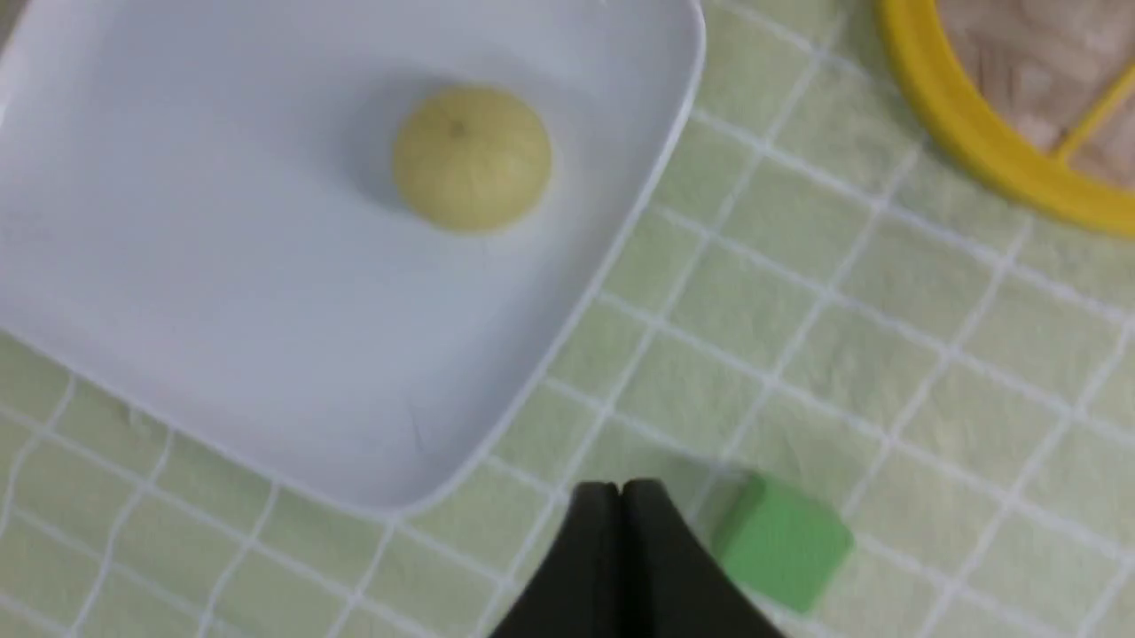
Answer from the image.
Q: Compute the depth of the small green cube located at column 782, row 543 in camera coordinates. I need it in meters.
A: ~0.270 m
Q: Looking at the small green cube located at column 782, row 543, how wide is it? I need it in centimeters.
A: ~4.0 cm
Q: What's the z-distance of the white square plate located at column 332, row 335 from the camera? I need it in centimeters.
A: ~31.2 cm
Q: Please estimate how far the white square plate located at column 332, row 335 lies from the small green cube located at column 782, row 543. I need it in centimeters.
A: ~18.3 cm
